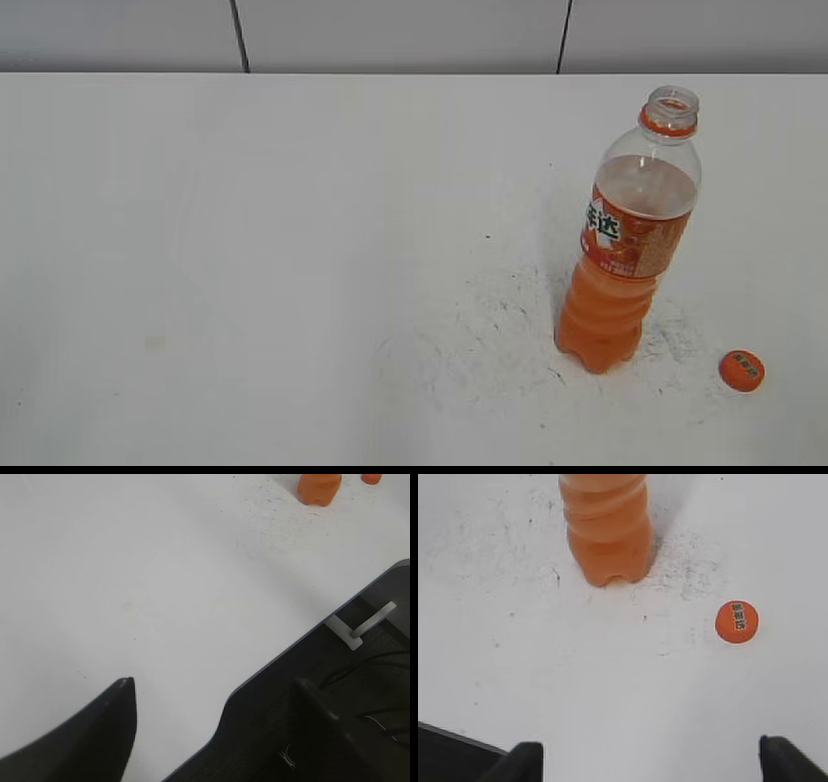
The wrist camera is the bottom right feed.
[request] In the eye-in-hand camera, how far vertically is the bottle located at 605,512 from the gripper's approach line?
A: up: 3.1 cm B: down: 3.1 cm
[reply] A
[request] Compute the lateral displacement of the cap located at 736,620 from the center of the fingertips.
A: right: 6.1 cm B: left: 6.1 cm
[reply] A
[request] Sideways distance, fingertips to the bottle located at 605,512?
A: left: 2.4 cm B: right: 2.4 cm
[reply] A
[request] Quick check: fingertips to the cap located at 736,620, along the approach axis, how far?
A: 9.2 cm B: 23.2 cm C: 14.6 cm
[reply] B
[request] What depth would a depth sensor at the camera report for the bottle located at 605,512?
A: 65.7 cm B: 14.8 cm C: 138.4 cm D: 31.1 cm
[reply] D
